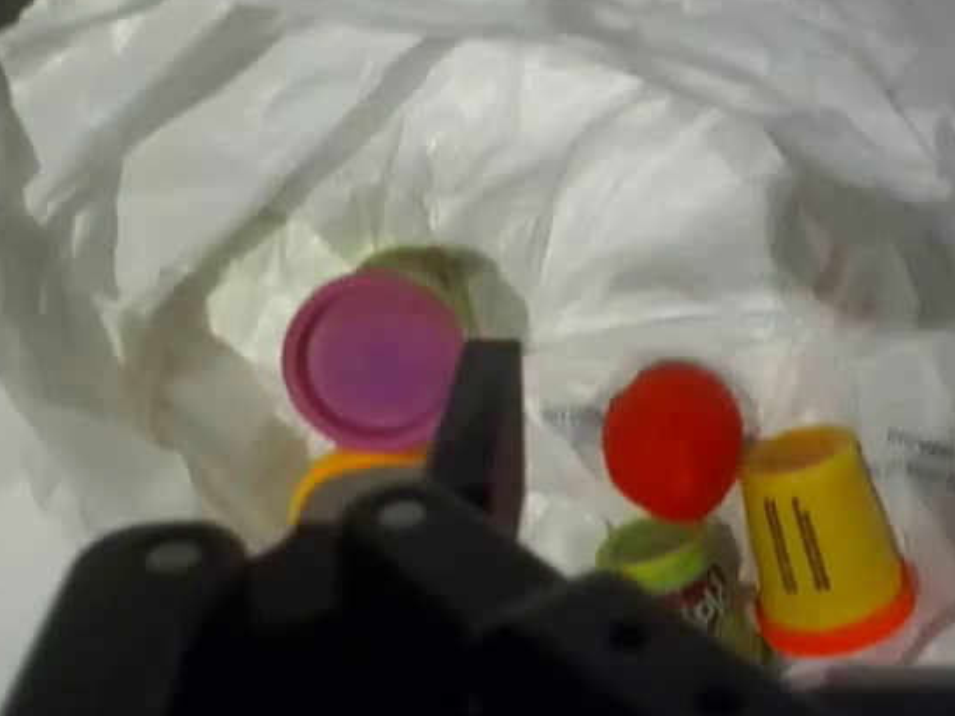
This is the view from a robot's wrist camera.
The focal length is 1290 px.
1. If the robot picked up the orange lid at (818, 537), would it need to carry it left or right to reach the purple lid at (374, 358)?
left
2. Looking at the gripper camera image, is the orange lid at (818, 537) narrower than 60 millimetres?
yes
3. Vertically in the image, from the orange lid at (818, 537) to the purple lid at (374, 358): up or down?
up
